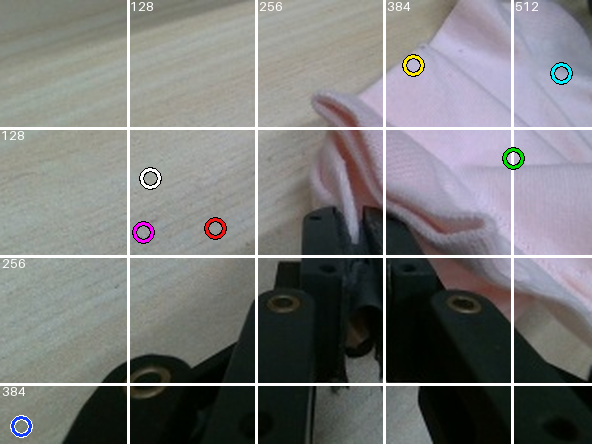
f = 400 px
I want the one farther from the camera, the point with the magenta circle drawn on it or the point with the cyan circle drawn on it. I'd go with the point with the cyan circle drawn on it.
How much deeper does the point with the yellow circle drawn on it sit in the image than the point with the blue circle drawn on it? 0.057 m behind.
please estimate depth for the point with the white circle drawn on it Close to 0.113 m.
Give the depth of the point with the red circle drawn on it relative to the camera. 0.111 m.
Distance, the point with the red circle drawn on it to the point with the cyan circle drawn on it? They're about 0.163 m apart.
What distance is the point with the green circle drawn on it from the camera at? The depth is 0.125 m.
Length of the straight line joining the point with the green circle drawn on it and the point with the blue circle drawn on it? I'd say 0.147 m.
